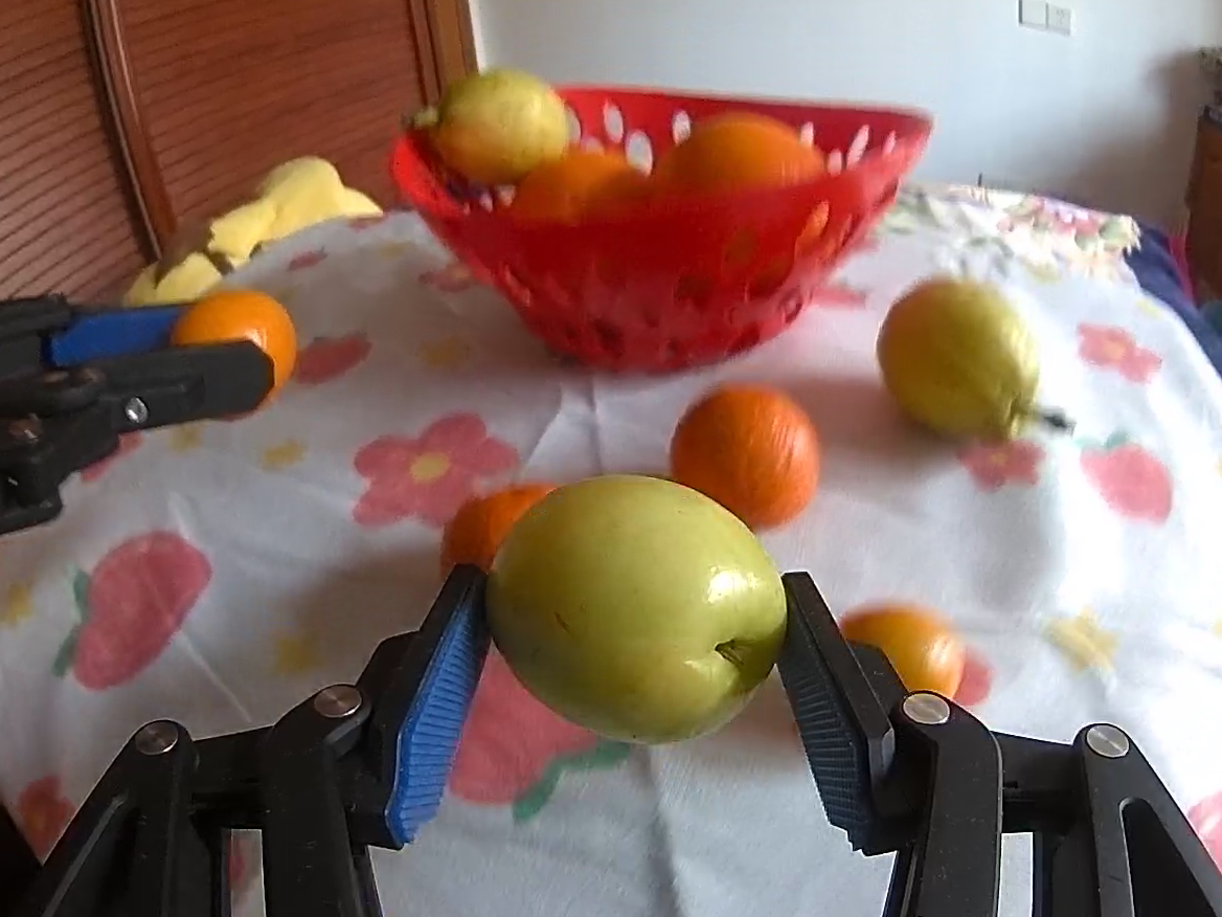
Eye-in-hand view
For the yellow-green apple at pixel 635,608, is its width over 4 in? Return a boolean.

False

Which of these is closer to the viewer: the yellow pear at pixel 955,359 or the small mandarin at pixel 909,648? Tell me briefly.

The small mandarin is closest.

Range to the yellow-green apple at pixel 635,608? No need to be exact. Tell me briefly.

I'd say 4 in.

